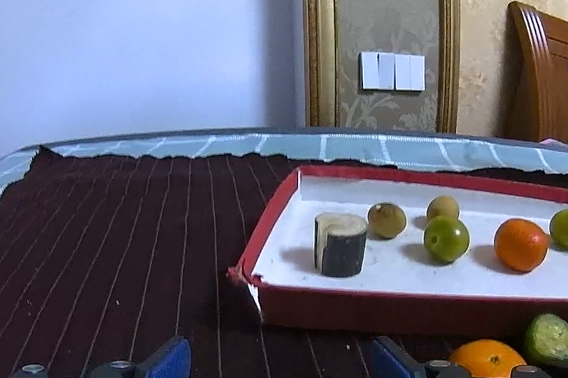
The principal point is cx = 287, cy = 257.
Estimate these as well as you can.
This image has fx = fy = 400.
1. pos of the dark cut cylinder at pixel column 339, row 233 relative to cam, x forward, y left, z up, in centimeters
[24.7, -3.7, 0.9]
